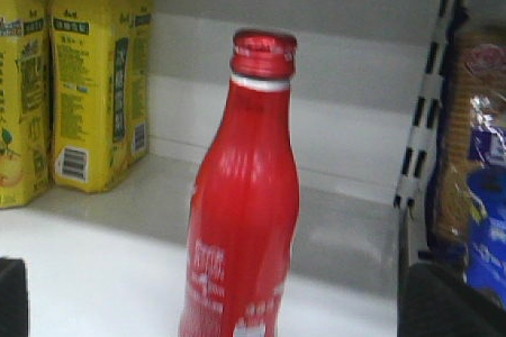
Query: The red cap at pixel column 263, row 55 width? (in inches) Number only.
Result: 1.0
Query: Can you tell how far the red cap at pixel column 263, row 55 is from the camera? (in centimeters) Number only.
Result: 23.2
